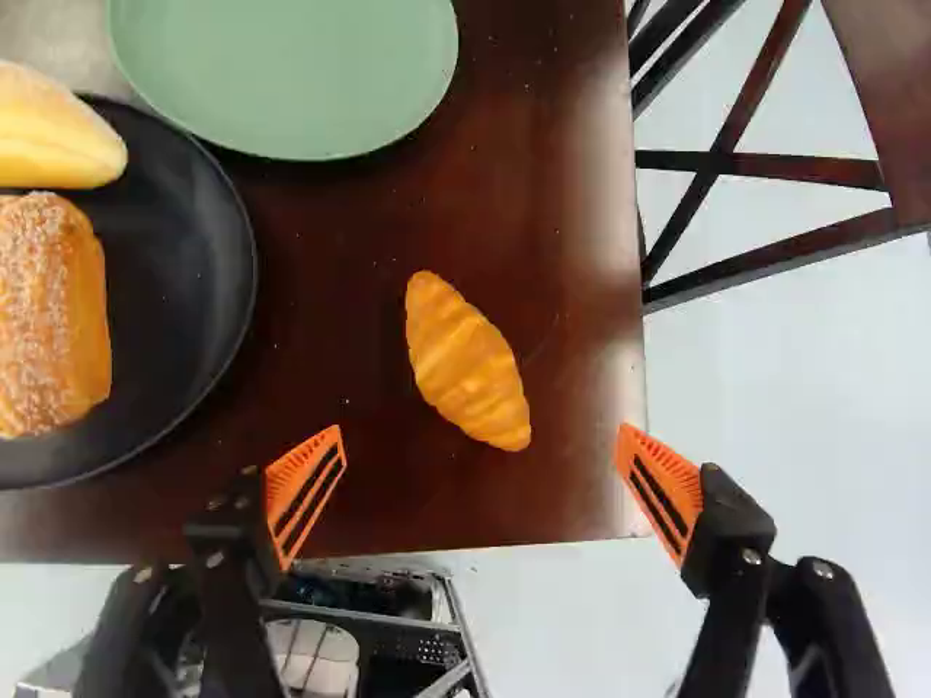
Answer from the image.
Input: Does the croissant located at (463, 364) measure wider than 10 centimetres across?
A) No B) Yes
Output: A
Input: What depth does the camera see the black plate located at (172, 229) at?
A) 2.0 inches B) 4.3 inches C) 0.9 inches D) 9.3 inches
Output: D
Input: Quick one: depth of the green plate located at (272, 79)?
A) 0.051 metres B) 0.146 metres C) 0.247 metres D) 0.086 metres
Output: C
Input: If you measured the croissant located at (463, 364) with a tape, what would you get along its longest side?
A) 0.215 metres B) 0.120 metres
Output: B
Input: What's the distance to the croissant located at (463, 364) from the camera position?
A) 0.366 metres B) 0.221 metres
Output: B
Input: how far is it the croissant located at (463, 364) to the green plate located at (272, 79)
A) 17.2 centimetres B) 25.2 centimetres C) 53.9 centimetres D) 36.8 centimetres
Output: B
